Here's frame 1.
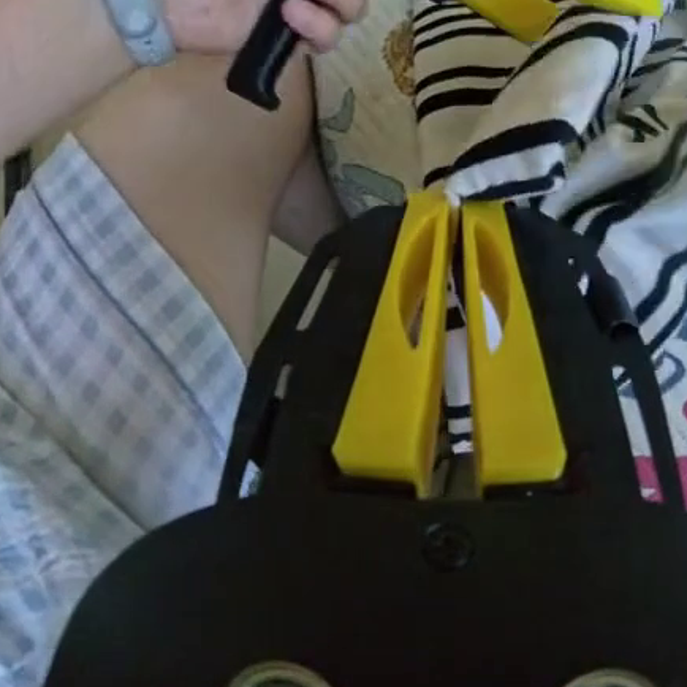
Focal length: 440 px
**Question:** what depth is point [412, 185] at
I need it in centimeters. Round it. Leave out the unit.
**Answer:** 25

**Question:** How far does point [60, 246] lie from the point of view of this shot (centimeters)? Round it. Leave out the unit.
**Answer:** 20

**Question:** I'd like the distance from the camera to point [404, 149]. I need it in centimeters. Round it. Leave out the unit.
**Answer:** 25

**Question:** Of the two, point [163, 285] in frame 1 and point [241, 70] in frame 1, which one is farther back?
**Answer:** point [163, 285] in frame 1

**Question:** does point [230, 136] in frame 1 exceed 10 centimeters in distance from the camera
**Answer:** yes

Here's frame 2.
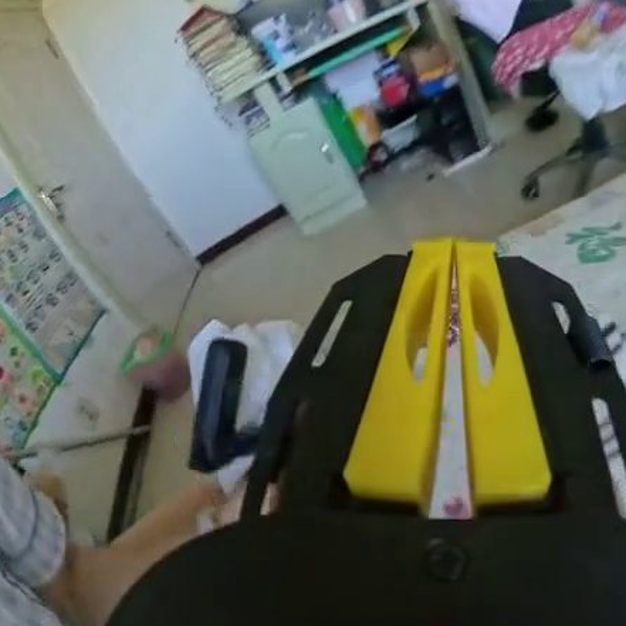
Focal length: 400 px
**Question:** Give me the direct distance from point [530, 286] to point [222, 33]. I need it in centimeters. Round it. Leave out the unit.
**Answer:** 176

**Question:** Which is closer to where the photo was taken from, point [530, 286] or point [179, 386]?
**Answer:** point [530, 286]

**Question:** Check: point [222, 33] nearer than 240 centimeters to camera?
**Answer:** yes

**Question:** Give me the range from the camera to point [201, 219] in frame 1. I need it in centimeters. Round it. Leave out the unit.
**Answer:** 24

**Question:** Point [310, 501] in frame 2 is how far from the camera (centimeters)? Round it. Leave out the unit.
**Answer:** 7

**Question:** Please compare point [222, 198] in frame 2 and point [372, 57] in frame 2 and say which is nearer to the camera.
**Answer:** point [372, 57] in frame 2

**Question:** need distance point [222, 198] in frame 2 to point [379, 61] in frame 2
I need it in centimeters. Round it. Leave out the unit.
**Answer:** 117

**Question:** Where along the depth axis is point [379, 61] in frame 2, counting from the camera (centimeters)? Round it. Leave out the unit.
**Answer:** 163

